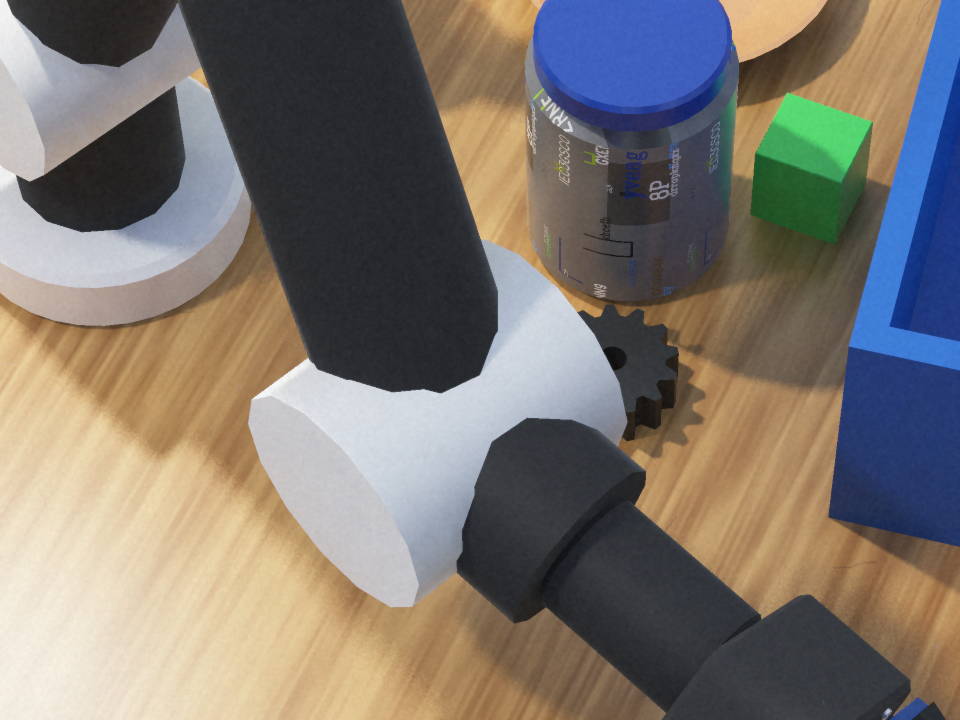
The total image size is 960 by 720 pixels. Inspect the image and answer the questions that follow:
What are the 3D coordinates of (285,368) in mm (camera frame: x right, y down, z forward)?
(-81, 4, 1410)

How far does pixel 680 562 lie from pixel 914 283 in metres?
0.235

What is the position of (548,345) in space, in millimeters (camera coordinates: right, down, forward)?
(24, -5, 1204)

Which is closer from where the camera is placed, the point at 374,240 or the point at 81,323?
the point at 374,240

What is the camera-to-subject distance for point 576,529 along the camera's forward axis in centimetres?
119.1

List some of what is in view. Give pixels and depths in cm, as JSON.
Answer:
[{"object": "block", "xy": [811, 168], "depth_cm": 140.9}]

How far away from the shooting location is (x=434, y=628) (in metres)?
1.338

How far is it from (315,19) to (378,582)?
22.1cm

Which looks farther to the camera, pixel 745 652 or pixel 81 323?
pixel 81 323

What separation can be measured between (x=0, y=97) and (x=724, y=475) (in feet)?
1.072

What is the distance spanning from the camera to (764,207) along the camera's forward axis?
1.441m

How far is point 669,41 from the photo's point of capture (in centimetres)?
134.0

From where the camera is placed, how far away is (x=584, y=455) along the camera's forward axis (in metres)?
1.197

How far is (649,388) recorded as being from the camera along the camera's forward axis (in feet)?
4.511

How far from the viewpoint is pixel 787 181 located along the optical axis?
1.420 meters

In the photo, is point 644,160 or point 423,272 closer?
point 423,272

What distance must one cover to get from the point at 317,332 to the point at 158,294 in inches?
9.33

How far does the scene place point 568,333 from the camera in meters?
1.207
